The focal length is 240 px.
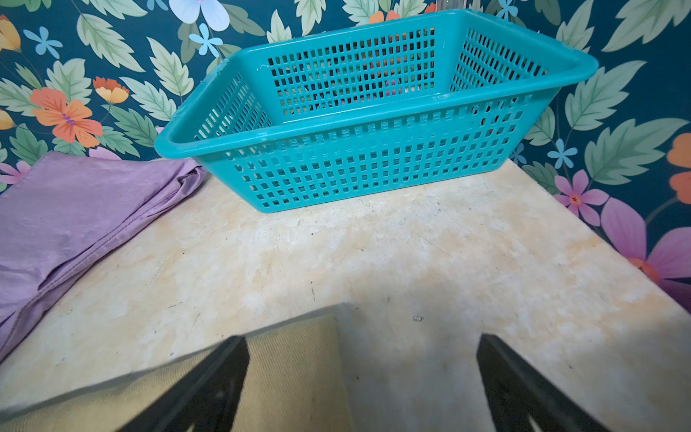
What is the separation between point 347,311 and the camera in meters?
0.189

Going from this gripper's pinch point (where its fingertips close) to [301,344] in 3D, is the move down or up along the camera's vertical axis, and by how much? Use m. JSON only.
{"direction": "down", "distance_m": 0.031}

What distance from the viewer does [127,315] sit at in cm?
21.4

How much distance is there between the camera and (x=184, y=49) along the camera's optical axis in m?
0.349

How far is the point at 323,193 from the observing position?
0.256 m

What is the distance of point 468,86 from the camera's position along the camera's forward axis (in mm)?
331

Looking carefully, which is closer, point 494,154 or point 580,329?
point 580,329

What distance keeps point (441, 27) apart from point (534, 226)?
281 mm

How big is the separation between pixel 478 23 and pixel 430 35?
0.236 feet

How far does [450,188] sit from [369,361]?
0.595 ft

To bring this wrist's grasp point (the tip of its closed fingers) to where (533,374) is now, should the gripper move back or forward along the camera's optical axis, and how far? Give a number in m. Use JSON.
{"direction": "back", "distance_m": 0.023}

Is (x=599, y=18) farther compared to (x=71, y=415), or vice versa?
(x=599, y=18)

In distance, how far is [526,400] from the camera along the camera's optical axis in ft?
0.226

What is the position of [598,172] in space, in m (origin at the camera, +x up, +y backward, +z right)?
(0.039, -0.247, 0.254)

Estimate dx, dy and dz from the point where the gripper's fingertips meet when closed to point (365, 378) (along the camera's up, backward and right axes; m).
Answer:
(-0.051, -0.064, 0.009)

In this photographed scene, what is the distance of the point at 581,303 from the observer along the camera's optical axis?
0.171 meters

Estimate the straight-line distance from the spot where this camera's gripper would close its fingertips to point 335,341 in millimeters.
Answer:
76

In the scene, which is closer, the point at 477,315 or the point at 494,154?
the point at 477,315

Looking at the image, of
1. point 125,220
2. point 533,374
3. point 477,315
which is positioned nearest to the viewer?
point 533,374

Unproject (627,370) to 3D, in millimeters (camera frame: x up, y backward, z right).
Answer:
(-88, -143, 165)

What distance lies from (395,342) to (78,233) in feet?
1.212

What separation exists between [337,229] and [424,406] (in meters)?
0.148

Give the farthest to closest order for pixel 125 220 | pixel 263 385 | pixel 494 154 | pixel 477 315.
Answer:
pixel 125 220
pixel 494 154
pixel 477 315
pixel 263 385

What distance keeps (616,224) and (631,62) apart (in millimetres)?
137

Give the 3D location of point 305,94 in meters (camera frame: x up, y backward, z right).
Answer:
(0.175, -0.384, -0.071)

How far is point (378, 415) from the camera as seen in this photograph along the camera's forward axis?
14.5 cm

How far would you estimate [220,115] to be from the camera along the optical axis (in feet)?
0.843
